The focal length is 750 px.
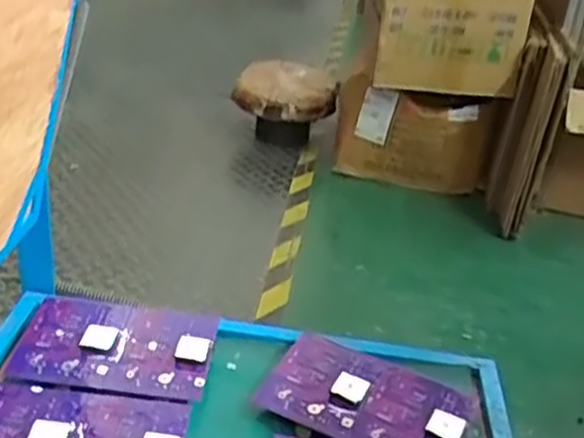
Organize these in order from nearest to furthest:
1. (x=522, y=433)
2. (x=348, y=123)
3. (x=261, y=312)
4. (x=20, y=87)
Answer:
(x=20, y=87)
(x=522, y=433)
(x=261, y=312)
(x=348, y=123)

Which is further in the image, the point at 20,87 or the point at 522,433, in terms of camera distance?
the point at 522,433

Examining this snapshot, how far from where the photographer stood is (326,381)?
775 mm

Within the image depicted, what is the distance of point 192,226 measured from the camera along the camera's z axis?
154.7 cm

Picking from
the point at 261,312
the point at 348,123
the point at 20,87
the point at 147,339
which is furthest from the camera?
the point at 348,123

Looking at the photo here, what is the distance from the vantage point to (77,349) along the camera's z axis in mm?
772

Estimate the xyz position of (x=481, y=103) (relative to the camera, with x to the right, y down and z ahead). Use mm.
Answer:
(424, -259, 1687)

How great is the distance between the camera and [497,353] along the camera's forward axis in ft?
4.440

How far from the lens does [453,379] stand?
80.9 centimetres

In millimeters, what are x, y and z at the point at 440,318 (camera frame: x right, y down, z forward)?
(267, 179, 1349)

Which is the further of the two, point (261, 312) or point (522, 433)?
point (261, 312)

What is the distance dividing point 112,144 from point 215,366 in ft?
3.787

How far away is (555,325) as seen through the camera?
4.574ft

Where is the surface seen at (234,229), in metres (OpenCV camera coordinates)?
(-0.118, 0.021, 1.529)

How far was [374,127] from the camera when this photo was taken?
6.037 ft

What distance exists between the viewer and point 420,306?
53.25 inches

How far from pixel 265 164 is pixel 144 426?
1241 mm

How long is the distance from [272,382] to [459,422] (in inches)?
7.44

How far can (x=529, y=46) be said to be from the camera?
60.66 inches

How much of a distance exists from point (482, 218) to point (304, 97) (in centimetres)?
52.9

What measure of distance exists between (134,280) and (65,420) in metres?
0.715

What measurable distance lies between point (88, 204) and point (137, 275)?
0.280 meters

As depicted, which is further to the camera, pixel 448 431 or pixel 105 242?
pixel 105 242
